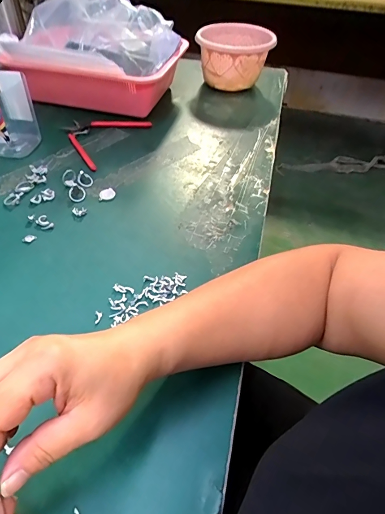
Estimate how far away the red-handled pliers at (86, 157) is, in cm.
57.0
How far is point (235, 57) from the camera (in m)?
0.623
